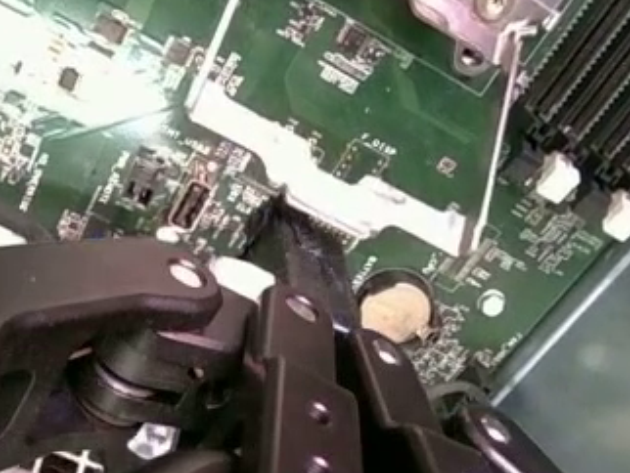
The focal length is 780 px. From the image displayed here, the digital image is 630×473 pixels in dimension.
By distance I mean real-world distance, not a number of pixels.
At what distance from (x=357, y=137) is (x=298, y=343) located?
95mm

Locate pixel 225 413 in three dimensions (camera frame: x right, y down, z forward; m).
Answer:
(-0.013, 0.025, 0.109)

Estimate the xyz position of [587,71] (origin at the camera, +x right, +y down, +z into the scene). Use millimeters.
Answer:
(64, -39, 195)

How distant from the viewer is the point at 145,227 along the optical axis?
207mm

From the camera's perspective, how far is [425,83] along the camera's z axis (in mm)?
195

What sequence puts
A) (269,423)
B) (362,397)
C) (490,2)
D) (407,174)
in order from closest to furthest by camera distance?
(269,423) < (362,397) < (490,2) < (407,174)

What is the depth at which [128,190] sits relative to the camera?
201 millimetres

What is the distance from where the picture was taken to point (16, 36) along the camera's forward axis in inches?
7.18

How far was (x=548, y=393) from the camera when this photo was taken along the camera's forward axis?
21.6 centimetres

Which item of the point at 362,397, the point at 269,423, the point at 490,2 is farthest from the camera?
the point at 490,2

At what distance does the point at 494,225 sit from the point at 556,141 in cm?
2.9

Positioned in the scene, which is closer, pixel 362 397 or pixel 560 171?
pixel 362 397

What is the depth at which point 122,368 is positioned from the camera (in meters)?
0.108

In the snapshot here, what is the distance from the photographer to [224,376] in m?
0.115

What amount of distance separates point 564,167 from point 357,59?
0.179 ft

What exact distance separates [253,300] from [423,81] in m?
0.086

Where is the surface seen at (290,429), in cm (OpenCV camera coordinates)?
(-0.3, 2.3, 9.0)

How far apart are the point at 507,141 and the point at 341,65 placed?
45 mm

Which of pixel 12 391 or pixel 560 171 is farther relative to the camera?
pixel 560 171

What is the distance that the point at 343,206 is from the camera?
0.146 meters

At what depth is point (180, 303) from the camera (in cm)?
11.0

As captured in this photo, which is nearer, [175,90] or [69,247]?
[69,247]

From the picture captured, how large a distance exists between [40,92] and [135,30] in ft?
0.094
